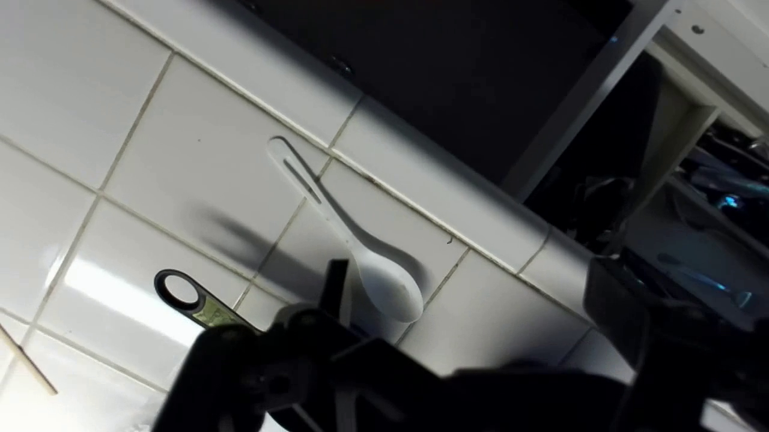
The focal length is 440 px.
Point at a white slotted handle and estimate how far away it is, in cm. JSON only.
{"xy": [281, 153], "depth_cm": 28.1}
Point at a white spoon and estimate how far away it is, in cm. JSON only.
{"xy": [391, 287], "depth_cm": 30.7}
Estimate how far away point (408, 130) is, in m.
0.285
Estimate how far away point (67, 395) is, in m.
0.325
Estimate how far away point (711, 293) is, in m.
0.493
